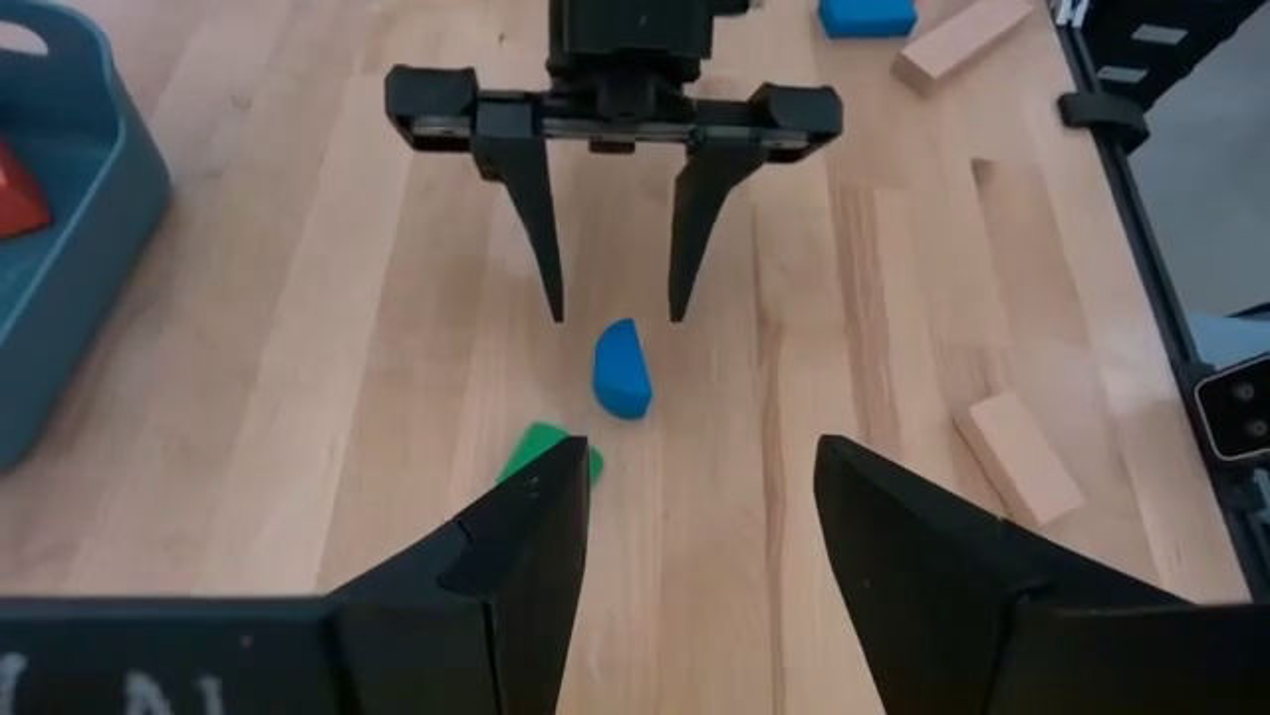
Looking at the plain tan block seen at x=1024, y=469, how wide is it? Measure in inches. approximately 1.3 inches
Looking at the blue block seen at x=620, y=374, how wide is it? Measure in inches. approximately 0.9 inches
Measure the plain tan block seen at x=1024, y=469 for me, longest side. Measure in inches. approximately 2.3 inches
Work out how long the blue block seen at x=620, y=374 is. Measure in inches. approximately 1.6 inches
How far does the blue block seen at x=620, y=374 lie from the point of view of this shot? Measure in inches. approximately 10.9 inches
